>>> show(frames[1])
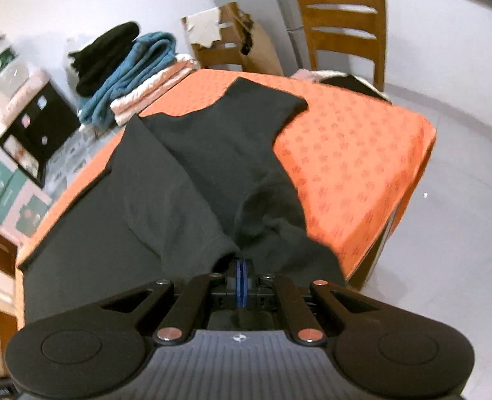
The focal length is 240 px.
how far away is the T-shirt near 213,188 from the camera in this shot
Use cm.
29.7

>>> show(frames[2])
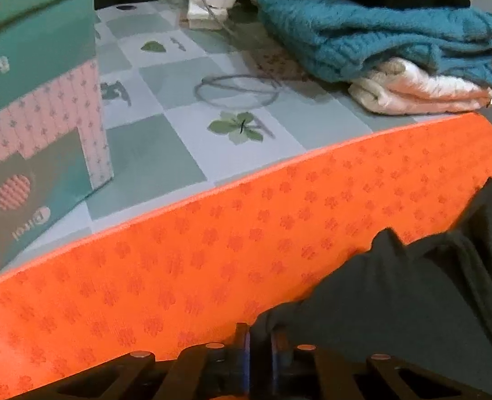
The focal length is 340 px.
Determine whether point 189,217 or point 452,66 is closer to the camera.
point 189,217

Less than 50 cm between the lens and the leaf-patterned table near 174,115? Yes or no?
Yes

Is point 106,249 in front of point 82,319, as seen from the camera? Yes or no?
No

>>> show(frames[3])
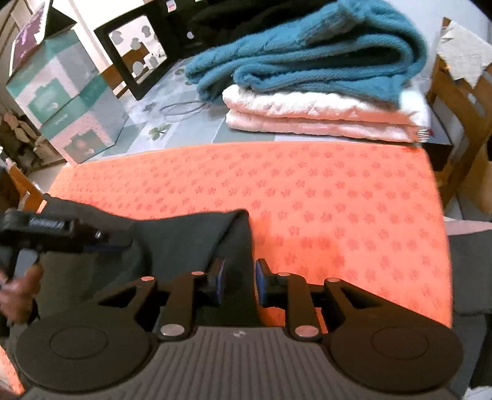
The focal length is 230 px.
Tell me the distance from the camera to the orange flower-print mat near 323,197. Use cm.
23.2

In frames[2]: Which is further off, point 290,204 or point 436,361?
point 290,204

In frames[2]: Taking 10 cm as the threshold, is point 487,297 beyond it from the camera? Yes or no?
Yes

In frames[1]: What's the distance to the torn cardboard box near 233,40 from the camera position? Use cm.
96.0

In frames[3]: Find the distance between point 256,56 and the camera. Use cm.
23.0

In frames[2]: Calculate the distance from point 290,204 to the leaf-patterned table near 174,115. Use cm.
14.7

